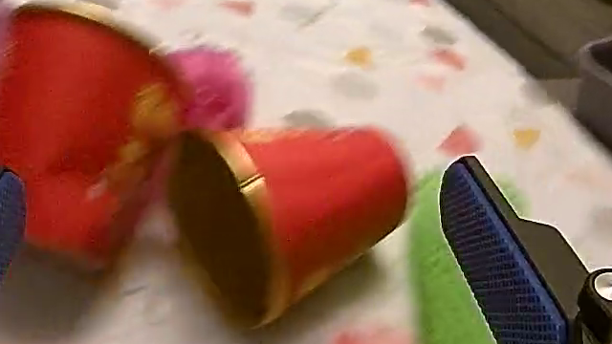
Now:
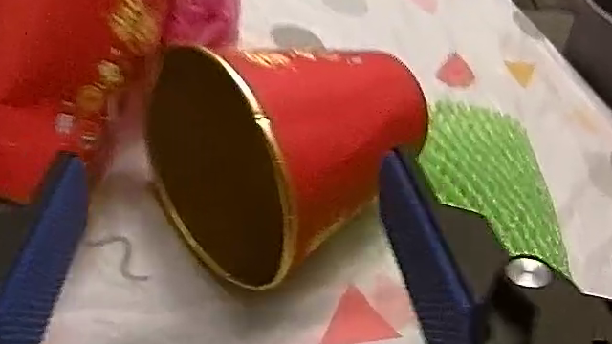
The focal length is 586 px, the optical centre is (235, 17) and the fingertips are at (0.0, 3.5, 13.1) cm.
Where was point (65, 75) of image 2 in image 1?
[96, 155]
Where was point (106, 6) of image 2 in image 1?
[129, 100]
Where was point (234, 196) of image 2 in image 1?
[232, 251]
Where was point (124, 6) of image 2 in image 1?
[144, 100]
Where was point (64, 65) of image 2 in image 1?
[95, 147]
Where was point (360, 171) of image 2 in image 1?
[344, 230]
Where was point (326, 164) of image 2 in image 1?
[312, 225]
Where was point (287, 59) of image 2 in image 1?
[276, 138]
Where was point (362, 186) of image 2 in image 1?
[348, 243]
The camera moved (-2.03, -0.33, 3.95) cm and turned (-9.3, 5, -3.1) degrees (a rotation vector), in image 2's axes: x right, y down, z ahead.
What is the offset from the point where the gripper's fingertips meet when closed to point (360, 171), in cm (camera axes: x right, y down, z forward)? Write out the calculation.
Same point in image 1: (344, 230)
Lens distortion: large, but it has little effect on this depth
Corrected for the turn = (344, 230) rotated by (9.3, -5, 3.1) degrees = (280, 130)
Shift in x = 280 - 360 = -80 px
Pixels from centre = 280 - 235 = 45 px
Depth = (focal length * move right - pixels from centre * move ahead) / shift = (586 * (-2.03) - 45 * 3.95) / (-80) = (-1189.58 - 177.75) / (-80) = -1367.33 / (-80) = 17.1 cm
Right of the camera ~ 3.8 cm
Down from the camera ~ 4.7 cm
Offset = (right, down, depth) - fingertips = (3.8, 4.7, 17.1) - (0.0, 3.5, 13.1) = (3.8, 1.2, 4.0) cm
Between the fingers? no
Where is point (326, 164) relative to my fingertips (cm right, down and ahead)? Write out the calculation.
Same point in image 1: (312, 225)
Lens distortion: small
Corrected for the turn = (312, 225) rotated by (9.3, -5, 3.1) degrees = (250, 124)
Shift in x = 250 - 326 = -76 px
Pixels from centre = 250 - 235 = 15 px
Depth = (focal length * move right - pixels from centre * move ahead) / shift = (586 * (-2.03) - 15 * 3.95) / (-76) = (-1189.58 - 59.25) / (-76) = -1248.83 / (-76) = 16.4 cm
Right of the camera ~ 2.6 cm
Down from the camera ~ 4.3 cm
Offset = (right, down, depth) - fingertips = (2.6, 4.3, 16.4) - (0.0, 3.5, 13.1) = (2.6, 0.8, 3.3) cm
Between the fingers? no
